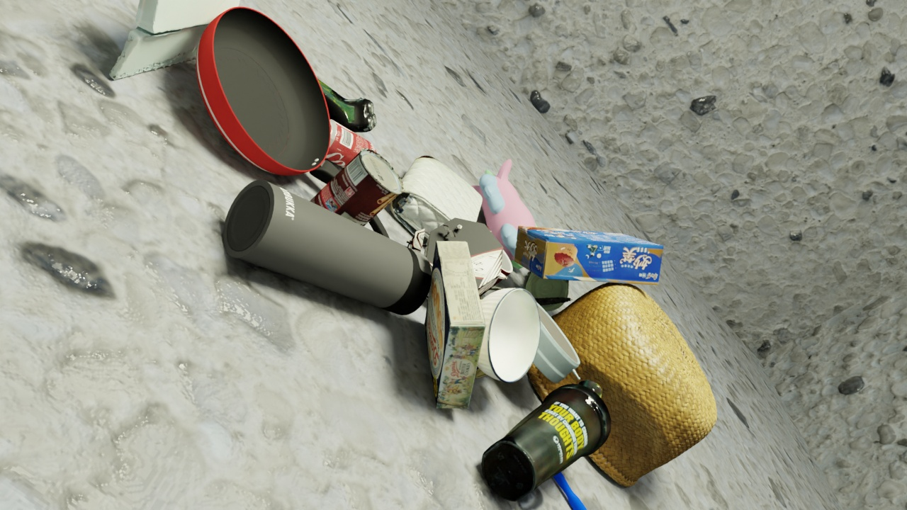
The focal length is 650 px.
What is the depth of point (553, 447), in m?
0.766
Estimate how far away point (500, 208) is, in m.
1.225
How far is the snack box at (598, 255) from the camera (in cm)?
110.5
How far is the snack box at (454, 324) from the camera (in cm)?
77.1
